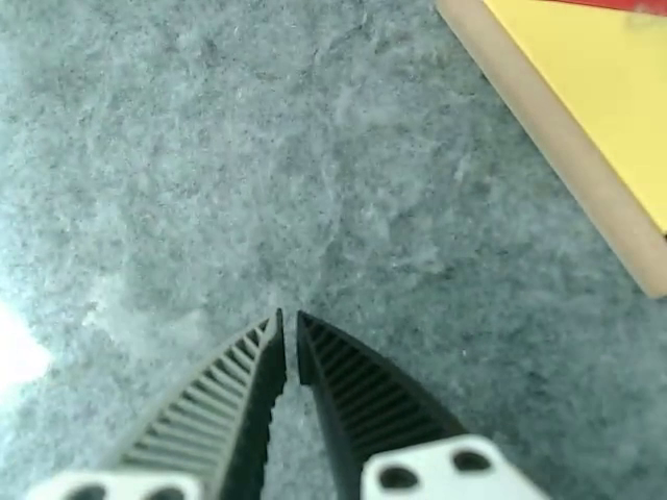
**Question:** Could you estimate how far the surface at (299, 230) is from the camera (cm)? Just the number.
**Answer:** 15.4

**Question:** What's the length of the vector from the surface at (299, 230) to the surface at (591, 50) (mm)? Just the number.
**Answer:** 100

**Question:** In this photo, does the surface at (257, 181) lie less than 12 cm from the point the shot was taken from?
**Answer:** no

